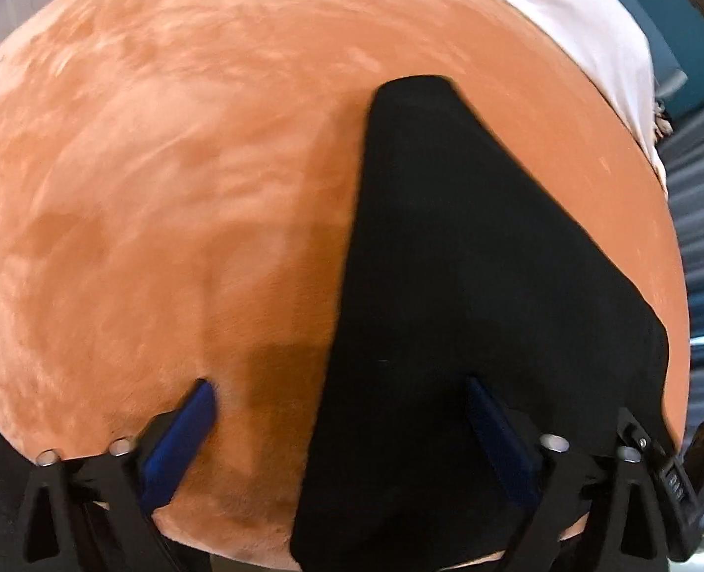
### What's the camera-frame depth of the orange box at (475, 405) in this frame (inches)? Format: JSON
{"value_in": null}

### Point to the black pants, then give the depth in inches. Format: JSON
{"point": [463, 310], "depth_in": 5.2}

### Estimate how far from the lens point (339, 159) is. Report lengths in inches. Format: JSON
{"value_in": 5.6}

